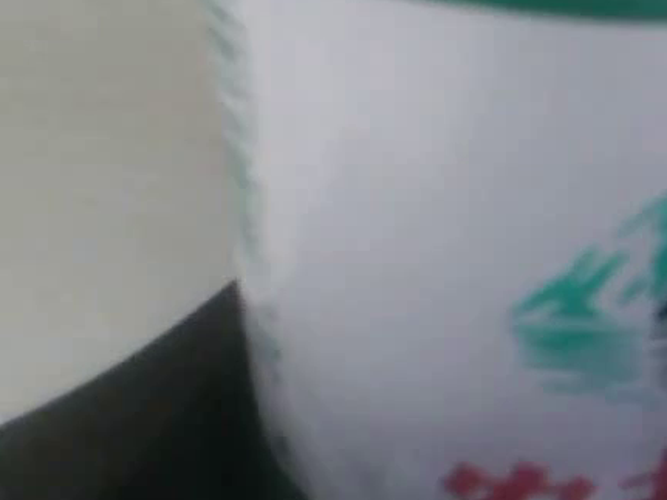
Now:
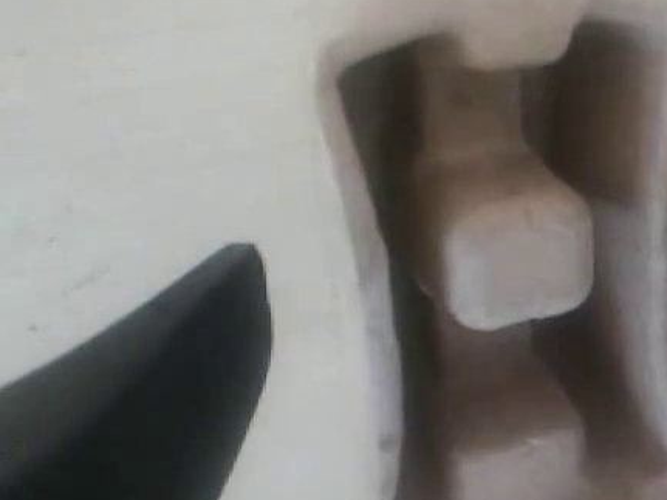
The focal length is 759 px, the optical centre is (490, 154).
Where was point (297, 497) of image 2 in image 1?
out of view
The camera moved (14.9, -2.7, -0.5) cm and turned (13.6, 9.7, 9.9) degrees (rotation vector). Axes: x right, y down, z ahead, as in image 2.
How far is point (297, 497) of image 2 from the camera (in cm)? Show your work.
Same point in image 1: out of view, so can't triangulate
Depth ~ 16.9 cm
